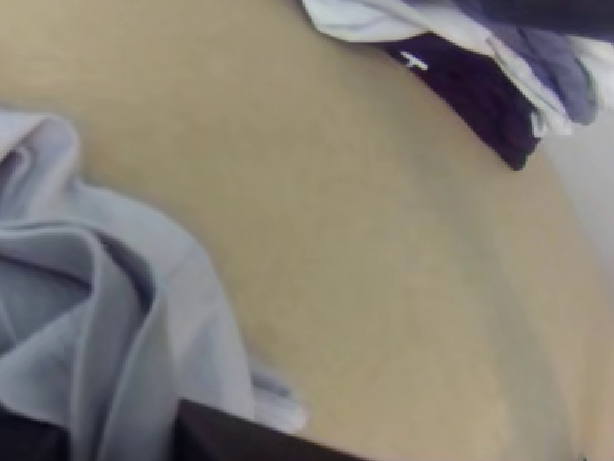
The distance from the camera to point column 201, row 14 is 31.4 centimetres.
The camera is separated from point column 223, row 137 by 28.5 centimetres.
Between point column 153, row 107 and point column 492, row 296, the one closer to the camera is point column 153, row 107.
